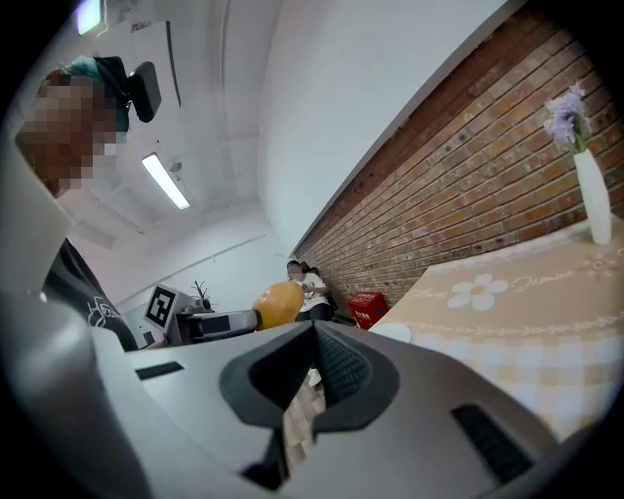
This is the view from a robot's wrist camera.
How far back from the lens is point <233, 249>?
116.1 in
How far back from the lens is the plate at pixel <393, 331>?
14.6 in
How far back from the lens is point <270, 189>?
94.2 in
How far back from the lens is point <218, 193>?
105.1 in
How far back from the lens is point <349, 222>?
50.0 in
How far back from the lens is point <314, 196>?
51.7 in
